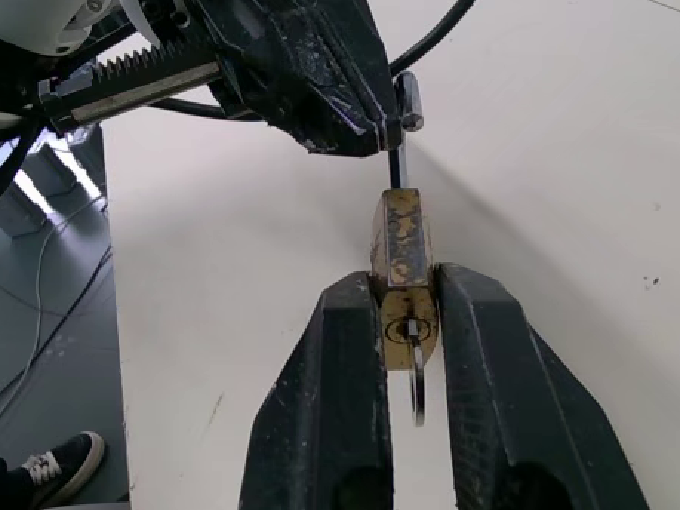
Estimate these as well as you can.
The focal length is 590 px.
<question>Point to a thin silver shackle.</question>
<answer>(x=397, y=163)</answer>
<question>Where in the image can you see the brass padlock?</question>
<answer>(x=400, y=269)</answer>
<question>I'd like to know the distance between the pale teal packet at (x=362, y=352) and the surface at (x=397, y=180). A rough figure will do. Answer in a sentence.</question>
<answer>I can't tell, because I don't see any pale teal packet.</answer>
